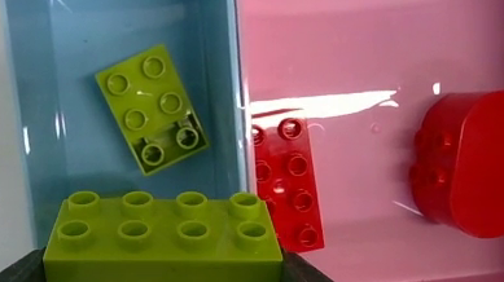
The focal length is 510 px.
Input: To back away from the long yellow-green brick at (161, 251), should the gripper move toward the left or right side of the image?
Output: Right
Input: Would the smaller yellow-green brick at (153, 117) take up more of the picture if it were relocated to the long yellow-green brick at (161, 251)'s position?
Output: Yes
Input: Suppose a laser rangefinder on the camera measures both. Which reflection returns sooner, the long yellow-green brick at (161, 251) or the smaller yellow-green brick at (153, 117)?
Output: The long yellow-green brick
